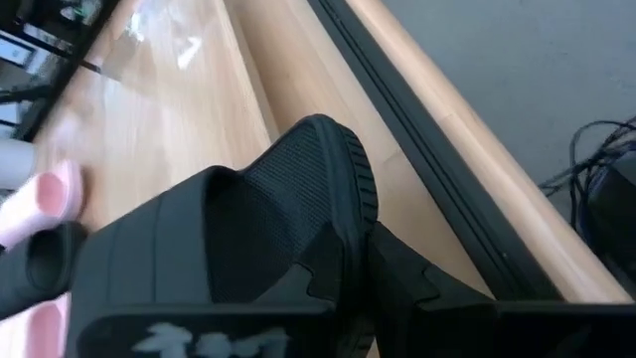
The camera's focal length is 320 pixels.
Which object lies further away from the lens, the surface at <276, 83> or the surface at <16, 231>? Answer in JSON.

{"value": "surface at <16, 231>"}

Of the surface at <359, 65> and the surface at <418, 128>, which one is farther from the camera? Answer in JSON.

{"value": "surface at <359, 65>"}

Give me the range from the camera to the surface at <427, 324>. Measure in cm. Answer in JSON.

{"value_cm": 5.3}

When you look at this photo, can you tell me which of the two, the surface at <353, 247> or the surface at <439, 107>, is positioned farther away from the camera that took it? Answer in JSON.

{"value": "surface at <439, 107>"}

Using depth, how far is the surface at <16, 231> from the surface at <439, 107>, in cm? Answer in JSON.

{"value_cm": 54.0}

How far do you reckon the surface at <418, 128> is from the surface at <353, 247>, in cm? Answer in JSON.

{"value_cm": 8.8}

